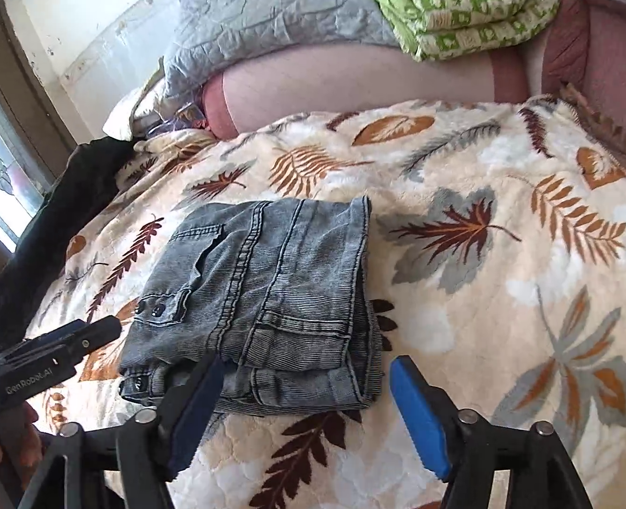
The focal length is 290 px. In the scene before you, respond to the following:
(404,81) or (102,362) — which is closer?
(102,362)

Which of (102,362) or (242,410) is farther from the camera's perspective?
(102,362)

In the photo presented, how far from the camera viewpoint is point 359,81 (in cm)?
52.6

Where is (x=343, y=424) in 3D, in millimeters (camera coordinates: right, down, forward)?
(22, 113, 168)

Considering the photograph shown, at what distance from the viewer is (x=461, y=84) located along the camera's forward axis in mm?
472

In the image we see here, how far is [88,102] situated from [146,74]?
39.4 centimetres

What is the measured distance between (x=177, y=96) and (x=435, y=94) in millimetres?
624

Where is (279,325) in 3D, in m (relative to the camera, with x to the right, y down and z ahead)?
(-0.023, 0.048, 0.191)

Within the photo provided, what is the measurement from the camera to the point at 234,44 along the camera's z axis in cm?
50.7

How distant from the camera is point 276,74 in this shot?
0.555 m

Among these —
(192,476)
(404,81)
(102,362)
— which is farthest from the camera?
(404,81)

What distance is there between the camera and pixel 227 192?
0.429 m

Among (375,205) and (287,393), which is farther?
(375,205)

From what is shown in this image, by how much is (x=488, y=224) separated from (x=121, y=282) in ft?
1.571

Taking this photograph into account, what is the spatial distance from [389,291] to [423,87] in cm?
49.8

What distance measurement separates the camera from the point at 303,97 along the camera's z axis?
0.572 meters

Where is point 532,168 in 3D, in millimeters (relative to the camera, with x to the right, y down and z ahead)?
(294, -124, 290)

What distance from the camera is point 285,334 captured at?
18.6 centimetres

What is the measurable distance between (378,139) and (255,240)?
28.2cm

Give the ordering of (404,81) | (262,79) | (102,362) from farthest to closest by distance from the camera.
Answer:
(262,79) > (404,81) > (102,362)

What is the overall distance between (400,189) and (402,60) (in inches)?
14.56

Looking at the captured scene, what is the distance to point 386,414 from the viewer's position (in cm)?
16.5

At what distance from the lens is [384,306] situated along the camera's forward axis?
227 millimetres
